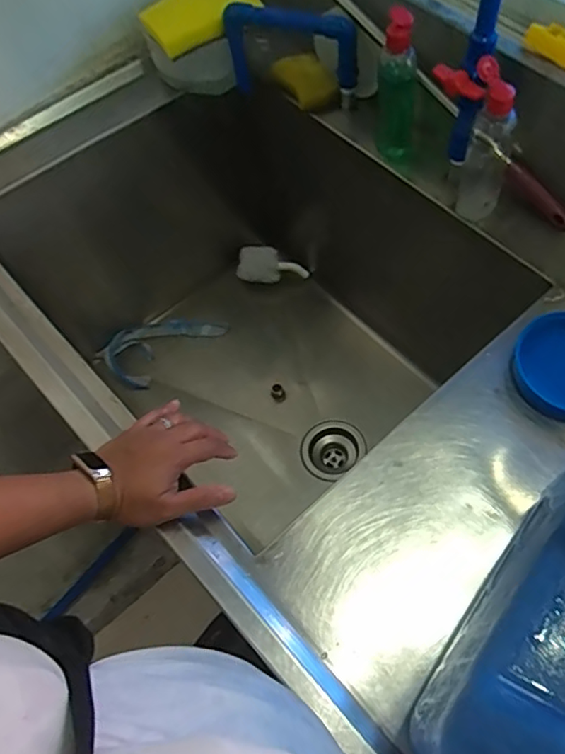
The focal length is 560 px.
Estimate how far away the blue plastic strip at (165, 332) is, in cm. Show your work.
Endpoints: (127, 387), (218, 323)
Physical size ≈ 21.3 cm
Apparent size = √((218 - 127)² + (387 - 323)²) = 111 px
Depth = focal length × physical size / apparent size = 560 × 21.3 / 111 = 107.5 cm
